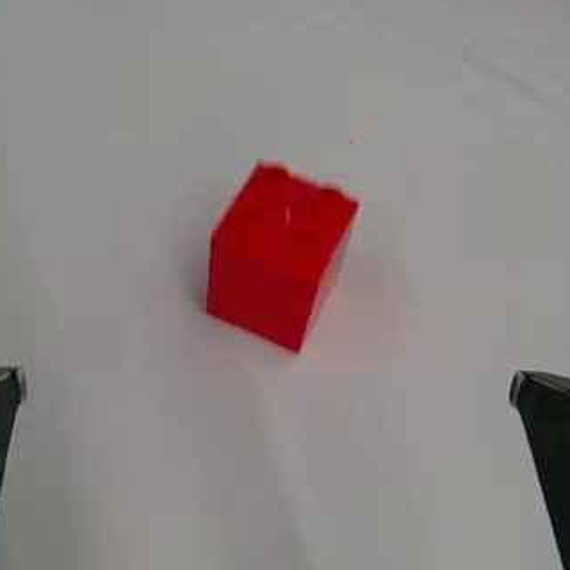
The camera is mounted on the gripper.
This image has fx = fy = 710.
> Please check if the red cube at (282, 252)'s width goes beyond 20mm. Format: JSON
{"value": true}
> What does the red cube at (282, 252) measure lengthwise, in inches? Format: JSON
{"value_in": 1.8}
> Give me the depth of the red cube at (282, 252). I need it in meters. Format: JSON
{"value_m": 0.184}
